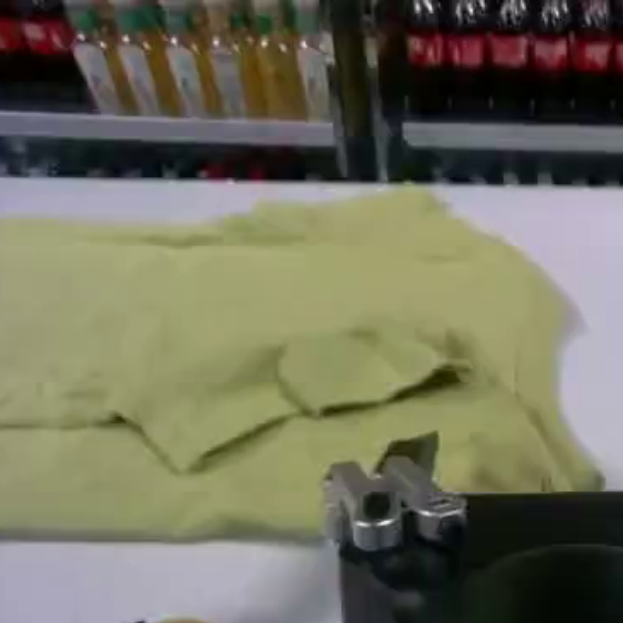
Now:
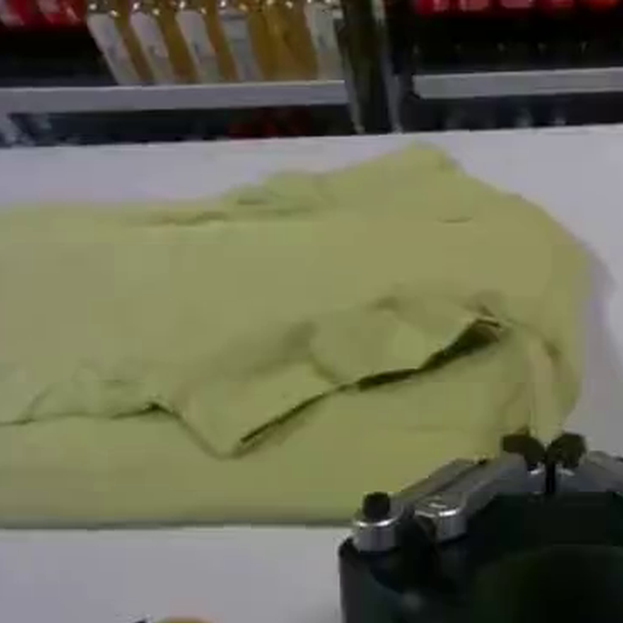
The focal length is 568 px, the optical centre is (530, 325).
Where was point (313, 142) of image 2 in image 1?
[292, 185]
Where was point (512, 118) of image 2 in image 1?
[499, 172]
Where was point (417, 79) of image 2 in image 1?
[406, 127]
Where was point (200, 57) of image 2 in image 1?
[188, 92]
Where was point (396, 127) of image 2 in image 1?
[382, 173]
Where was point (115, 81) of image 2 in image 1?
[98, 109]
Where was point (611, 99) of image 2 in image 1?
[598, 158]
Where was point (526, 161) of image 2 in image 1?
[510, 218]
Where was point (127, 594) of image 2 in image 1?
out of view
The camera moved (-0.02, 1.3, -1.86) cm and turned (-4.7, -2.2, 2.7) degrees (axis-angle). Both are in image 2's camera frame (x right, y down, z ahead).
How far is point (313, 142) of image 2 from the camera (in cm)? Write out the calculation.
Match in image 1: (292, 185)
Lens distortion: small
With the camera's turn undone = (292, 185) rotated by (4.7, 2.2, -2.7) degrees = (305, 148)
Shift in x = 305 - 313 = -8 px, too small to triangulate
Estimated depth ≈ 55.7 cm
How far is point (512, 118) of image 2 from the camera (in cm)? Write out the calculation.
Match in image 1: (499, 172)
Lens distortion: small
With the camera's turn undone = (499, 172) rotated by (4.7, 2.2, -2.7) degrees = (512, 122)
Shift in y = 122 - 118 = 4 px, too small to triangulate
Estimated depth ≈ 119.7 cm
